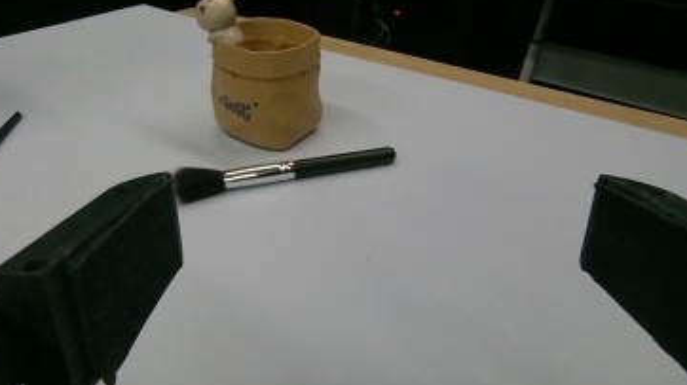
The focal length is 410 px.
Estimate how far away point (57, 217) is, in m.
0.244
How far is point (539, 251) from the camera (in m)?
0.229
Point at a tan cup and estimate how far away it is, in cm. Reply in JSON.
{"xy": [266, 69], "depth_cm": 26.8}
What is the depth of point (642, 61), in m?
1.387
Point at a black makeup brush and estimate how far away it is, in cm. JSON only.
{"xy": [200, 183], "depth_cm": 25.3}
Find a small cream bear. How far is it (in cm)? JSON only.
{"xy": [217, 12], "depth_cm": 26.9}
